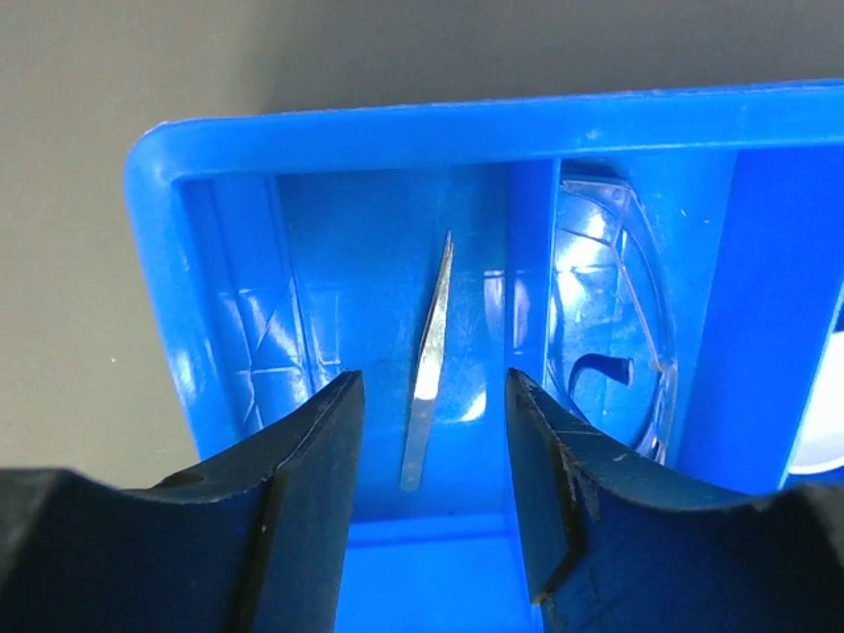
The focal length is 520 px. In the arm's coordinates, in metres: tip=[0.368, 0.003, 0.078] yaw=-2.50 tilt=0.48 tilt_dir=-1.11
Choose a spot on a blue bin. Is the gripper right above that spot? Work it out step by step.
Blue bin: pixel (292, 230)
Where the gripper would land: (420, 309)
Error right in the image ≈ -0.046 m
Error up in the image ≈ 0.033 m
Image right, in the arm's axes = (cos(yaw), sin(yaw)) = (cos(-2.50), sin(-2.50)) = (-0.801, -0.598)
Image up, in the arm's axes = (-sin(yaw), cos(yaw)) = (0.598, -0.801)
Move = error right × image right + error up × image up = -0.046 × (-0.801, -0.598) + 0.033 × (0.598, -0.801) = (0.057, 0.001) m
Target = tip + move = (0.368, 0.003) + (0.057, 0.001) = (0.425, 0.004) m
Length of the move = √(0.057² + 0.001²) = 0.057 m
Lined up (within 0.02 m)? 0.057 ≥ 0.02, so no
